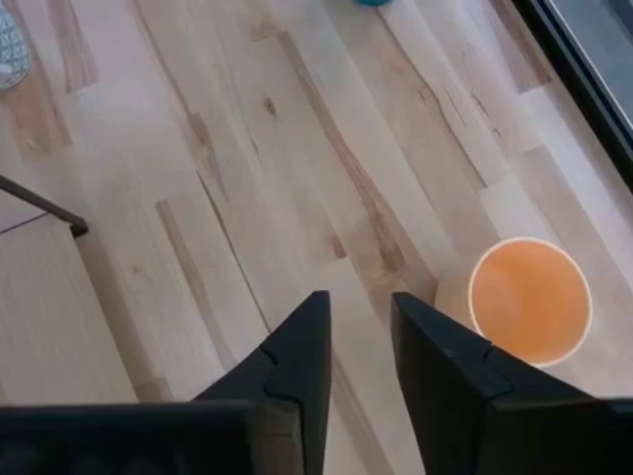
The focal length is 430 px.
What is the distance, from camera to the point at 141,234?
14.57 inches

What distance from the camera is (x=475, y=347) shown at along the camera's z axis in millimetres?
75

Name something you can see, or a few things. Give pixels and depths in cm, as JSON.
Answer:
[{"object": "orange mug", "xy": [530, 302], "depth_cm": 33.6}]

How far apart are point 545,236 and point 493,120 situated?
0.12 metres

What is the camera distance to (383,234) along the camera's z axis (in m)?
0.38

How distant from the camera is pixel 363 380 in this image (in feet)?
1.15

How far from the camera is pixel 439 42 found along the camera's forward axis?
0.42 metres

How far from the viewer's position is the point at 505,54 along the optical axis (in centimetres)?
42.3

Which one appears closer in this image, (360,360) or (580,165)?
(360,360)

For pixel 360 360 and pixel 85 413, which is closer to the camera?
pixel 85 413

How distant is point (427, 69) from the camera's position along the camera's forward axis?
416mm

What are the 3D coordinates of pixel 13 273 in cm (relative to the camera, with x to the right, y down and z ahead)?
(-21.8, 2.6, 31.5)

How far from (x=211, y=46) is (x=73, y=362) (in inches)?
11.73

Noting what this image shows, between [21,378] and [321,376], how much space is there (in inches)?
12.46

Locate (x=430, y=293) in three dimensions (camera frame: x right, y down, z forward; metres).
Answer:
(0.099, 0.048, 0.369)

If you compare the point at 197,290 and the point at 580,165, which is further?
the point at 580,165

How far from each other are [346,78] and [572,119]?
22.6cm

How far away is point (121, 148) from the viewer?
38.6 centimetres
